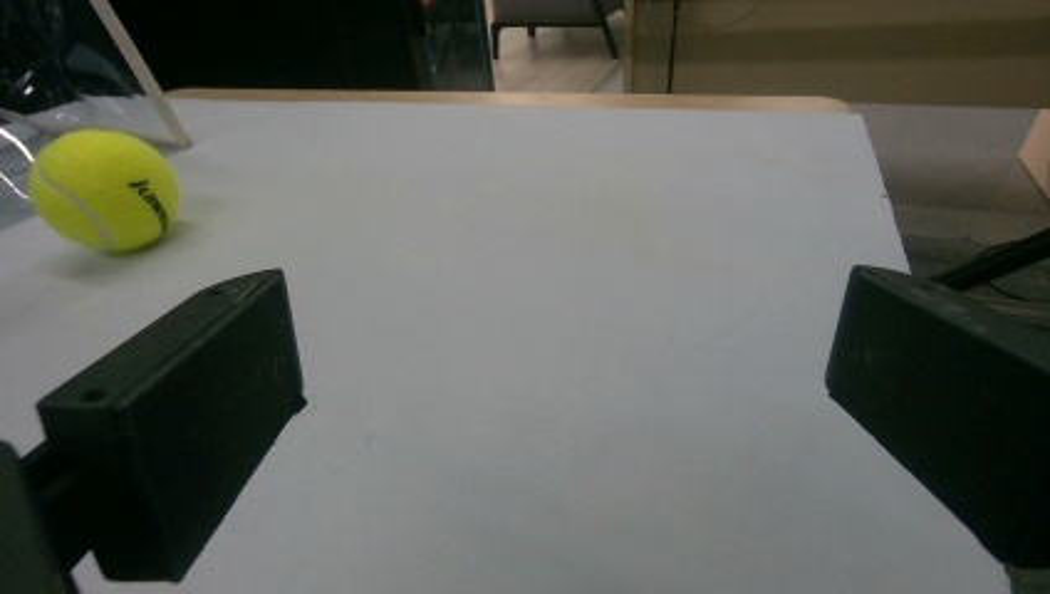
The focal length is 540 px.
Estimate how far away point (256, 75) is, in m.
1.394
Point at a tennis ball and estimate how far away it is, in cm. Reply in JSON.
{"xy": [102, 181], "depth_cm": 27.4}
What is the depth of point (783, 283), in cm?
22.2
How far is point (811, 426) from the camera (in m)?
0.166
